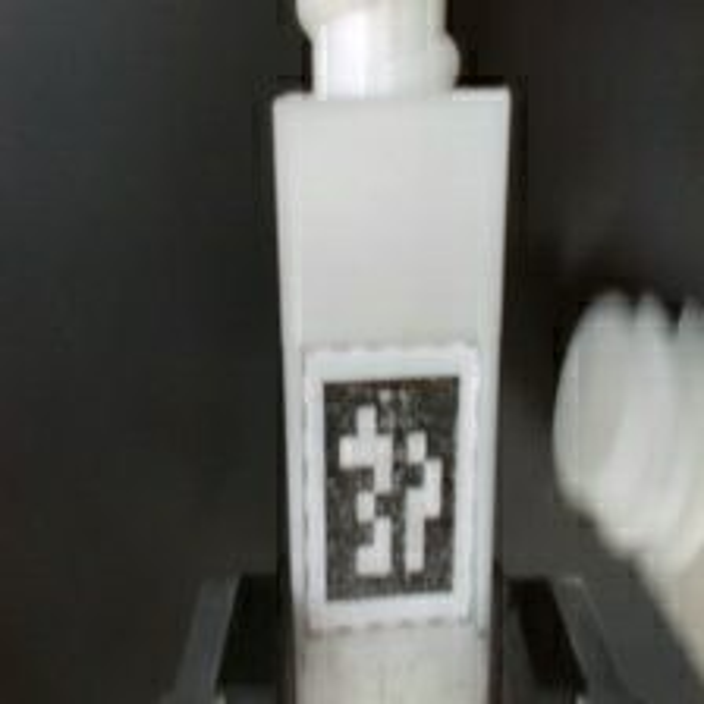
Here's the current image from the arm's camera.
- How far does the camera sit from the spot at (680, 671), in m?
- 0.120 m
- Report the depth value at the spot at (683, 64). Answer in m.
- 0.096 m
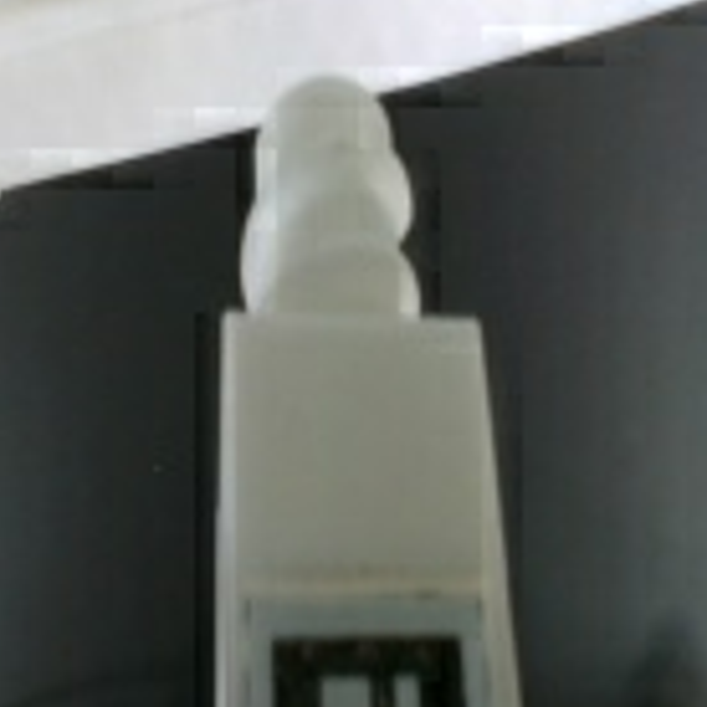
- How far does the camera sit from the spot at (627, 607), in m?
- 0.399 m
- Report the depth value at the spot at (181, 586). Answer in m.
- 0.337 m
